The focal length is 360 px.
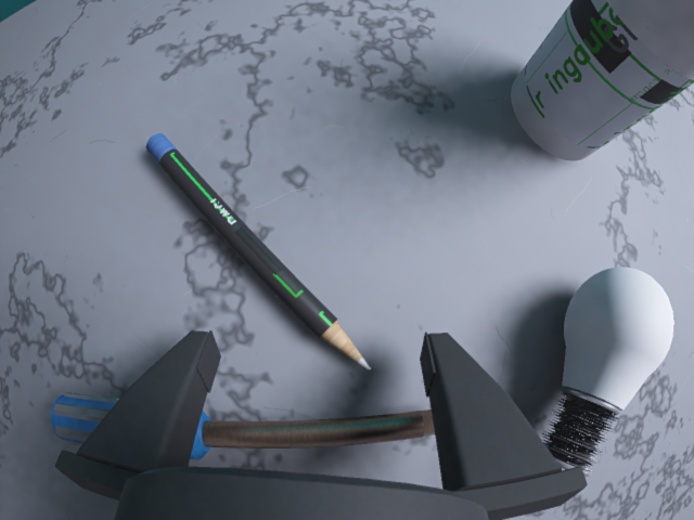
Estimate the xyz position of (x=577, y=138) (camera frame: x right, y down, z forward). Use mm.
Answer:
(94, -50, 121)

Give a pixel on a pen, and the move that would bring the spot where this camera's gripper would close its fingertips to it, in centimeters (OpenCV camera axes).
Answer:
[252,249], offset (-2.3, -3.0, 1.0)

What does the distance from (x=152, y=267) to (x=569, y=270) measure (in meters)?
0.17

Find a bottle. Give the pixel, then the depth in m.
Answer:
[604,73], 0.086 m

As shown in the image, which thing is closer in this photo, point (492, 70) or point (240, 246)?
point (240, 246)

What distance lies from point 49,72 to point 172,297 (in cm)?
16.5

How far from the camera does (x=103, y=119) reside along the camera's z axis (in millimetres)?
134

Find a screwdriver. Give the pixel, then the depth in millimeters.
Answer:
(90, 411), 98 millimeters

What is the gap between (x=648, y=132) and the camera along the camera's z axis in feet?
0.48

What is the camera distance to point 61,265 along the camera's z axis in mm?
123

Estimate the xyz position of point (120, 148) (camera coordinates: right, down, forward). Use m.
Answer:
(-0.100, -0.049, 0.132)

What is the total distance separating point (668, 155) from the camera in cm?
14.6

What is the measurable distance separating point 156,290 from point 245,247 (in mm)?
42

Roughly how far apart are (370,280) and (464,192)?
5.1 centimetres

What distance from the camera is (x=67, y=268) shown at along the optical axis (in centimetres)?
12.3

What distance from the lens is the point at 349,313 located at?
0.13 metres

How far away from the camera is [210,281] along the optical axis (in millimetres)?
125

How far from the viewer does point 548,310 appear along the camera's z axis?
129 millimetres

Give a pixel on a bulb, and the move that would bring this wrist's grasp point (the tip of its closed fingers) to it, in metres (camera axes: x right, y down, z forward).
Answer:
(606, 358), offset (0.093, 0.005, -0.016)

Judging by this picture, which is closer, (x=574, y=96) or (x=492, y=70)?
(x=574, y=96)
